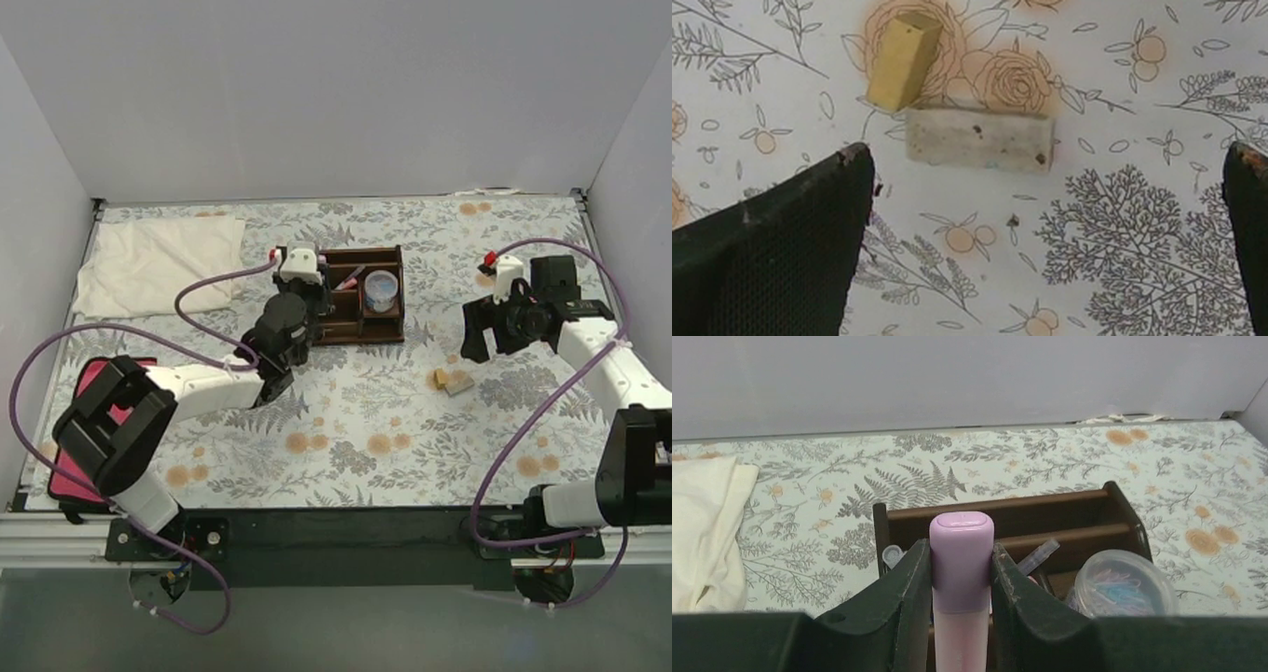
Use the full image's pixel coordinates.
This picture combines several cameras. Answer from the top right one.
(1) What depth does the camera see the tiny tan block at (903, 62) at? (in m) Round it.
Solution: 0.22
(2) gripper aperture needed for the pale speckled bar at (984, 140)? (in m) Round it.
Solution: 0.02
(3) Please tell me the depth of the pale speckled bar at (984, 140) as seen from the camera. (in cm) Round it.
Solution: 23
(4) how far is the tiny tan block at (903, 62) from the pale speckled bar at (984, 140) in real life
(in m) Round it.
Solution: 0.04
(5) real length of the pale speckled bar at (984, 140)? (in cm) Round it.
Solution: 5
